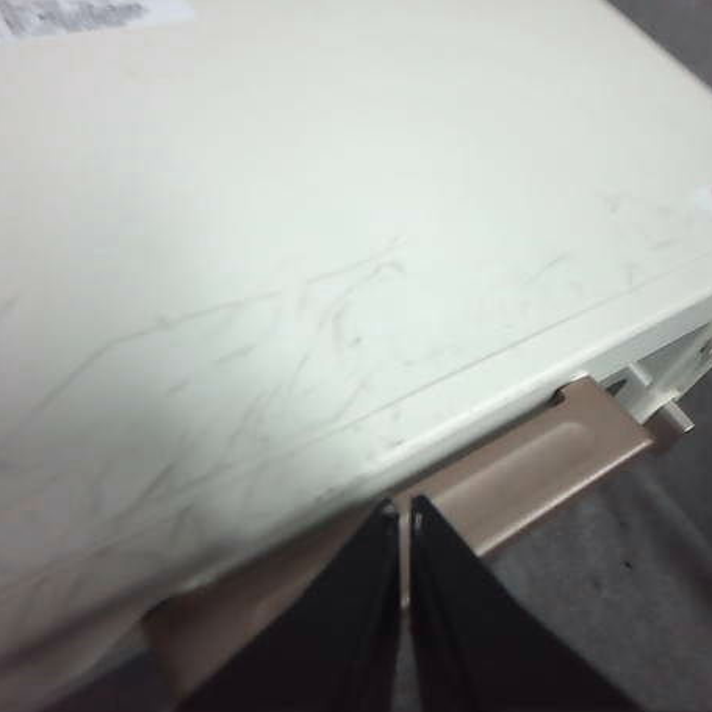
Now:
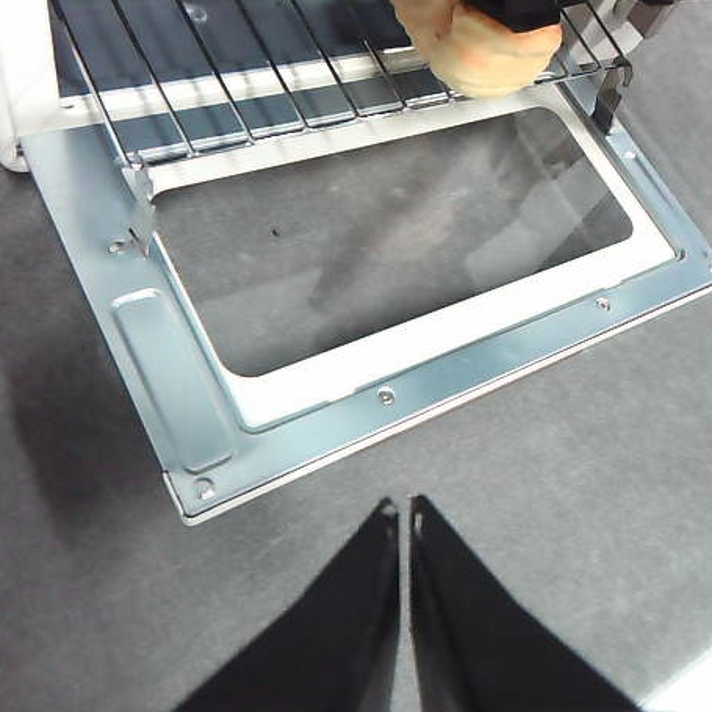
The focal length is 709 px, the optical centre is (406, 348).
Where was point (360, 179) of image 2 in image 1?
hidden
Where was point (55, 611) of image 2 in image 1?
out of view
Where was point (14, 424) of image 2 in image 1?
out of view
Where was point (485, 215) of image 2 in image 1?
hidden
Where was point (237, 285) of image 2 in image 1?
out of view
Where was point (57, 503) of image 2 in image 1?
out of view
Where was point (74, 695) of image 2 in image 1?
out of view
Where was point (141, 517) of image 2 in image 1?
out of view
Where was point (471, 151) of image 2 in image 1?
hidden
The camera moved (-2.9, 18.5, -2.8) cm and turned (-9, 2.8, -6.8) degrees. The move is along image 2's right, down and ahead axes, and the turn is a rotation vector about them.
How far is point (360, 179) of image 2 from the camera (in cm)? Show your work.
In image 1: hidden, so can't triangulate
Depth by eye ≈ 36.8 cm
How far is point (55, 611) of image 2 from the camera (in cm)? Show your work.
In image 1: out of view, so can't triangulate
Depth by eye ≈ 24.2 cm
